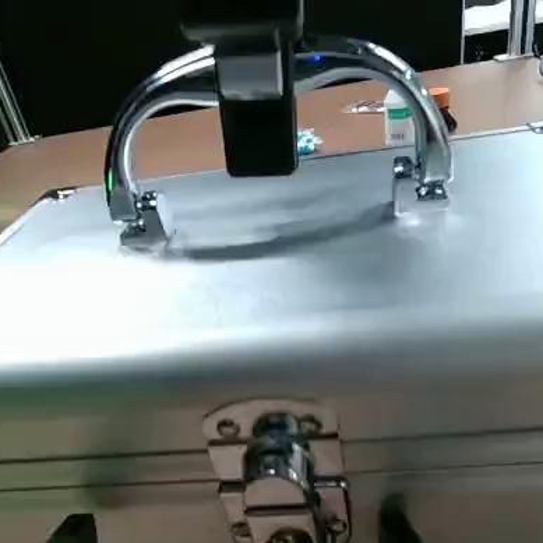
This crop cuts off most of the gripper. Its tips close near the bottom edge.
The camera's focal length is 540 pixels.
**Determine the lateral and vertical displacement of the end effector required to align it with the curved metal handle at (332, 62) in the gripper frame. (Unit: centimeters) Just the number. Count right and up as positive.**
[+2.6, +13.1]

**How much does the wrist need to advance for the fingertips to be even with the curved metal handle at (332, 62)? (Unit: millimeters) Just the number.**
10

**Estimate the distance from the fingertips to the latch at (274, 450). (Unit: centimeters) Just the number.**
4.3

